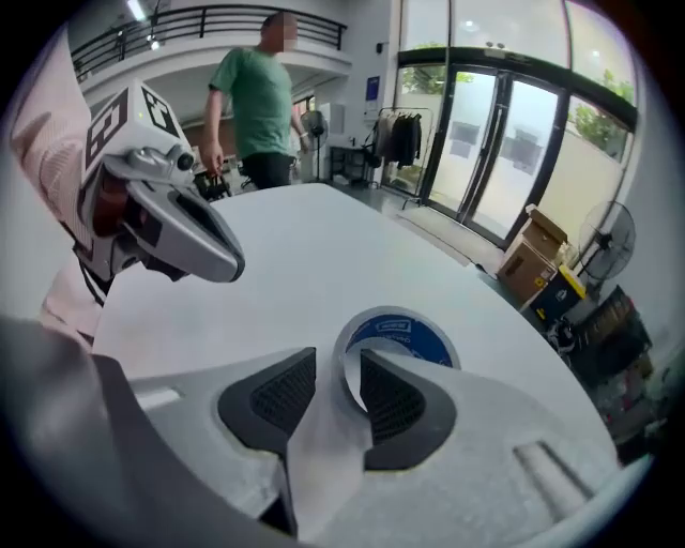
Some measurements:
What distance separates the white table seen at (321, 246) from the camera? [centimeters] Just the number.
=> 29.5
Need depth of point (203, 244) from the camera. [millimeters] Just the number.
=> 116
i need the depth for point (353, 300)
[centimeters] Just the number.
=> 21.6
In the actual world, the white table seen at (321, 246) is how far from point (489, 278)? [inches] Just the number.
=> 75.1
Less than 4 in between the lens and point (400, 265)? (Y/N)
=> N
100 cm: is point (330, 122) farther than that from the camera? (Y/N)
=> Y
